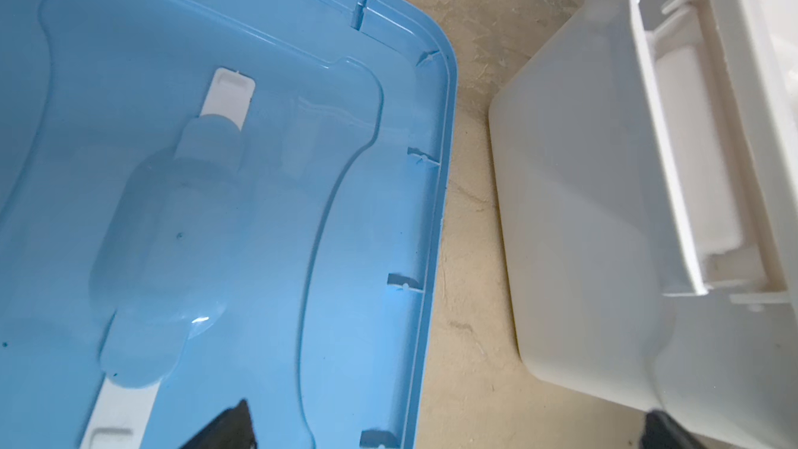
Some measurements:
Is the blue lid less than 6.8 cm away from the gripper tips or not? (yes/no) No
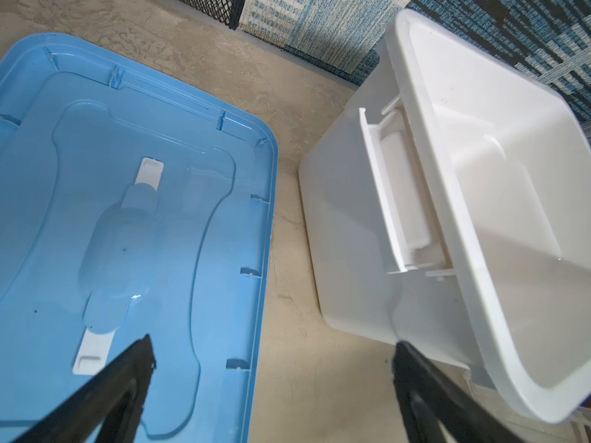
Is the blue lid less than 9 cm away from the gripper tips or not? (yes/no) No
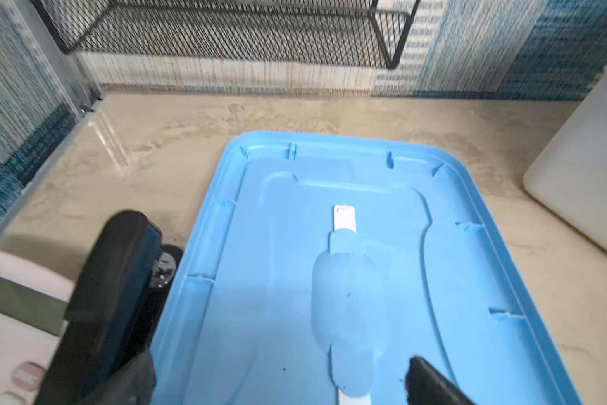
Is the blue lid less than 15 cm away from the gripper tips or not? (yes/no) Yes
